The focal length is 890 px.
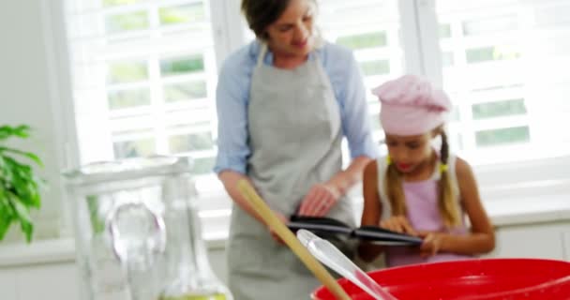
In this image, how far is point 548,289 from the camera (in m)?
0.54

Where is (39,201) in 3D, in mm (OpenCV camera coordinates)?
(-811, 169, 2953)

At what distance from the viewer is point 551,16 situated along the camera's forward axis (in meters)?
2.64

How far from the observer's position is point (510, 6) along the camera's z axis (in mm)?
2652

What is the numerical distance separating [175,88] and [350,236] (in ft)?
5.10

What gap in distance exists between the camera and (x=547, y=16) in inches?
104

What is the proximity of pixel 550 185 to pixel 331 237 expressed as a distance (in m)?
1.19

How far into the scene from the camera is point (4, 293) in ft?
8.88

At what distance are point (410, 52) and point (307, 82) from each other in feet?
3.27

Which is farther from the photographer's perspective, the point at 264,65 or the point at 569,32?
the point at 569,32

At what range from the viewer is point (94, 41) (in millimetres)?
3084

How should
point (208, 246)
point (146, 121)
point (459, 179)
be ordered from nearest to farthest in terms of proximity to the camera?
point (459, 179) → point (208, 246) → point (146, 121)

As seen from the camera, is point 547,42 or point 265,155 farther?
point 547,42

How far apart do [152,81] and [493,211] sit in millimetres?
1245

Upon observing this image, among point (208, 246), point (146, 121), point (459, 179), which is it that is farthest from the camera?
point (146, 121)

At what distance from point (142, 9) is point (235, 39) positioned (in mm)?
360

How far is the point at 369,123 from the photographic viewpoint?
6.04 feet

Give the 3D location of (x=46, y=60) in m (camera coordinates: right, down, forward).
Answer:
(-0.81, -0.30, 3.04)

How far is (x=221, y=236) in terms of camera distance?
252cm

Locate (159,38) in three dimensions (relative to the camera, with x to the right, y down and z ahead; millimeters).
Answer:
(-421, -374, 3002)

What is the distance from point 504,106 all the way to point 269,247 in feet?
3.76

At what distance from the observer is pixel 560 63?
263cm

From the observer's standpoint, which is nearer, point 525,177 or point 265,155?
point 265,155
